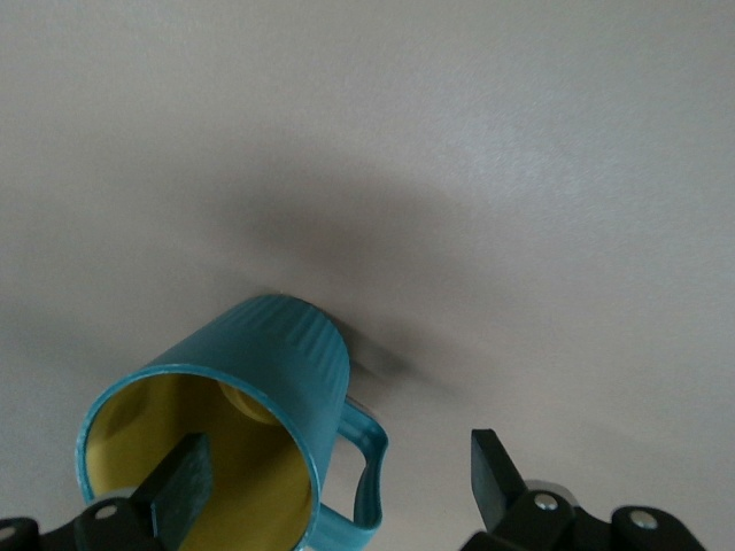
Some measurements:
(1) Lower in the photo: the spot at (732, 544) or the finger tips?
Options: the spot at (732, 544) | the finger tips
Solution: the spot at (732, 544)
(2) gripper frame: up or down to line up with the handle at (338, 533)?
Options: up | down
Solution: down
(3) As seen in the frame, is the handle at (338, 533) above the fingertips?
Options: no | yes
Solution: no
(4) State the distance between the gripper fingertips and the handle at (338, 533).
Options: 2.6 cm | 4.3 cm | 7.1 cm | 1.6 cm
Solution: 4.3 cm
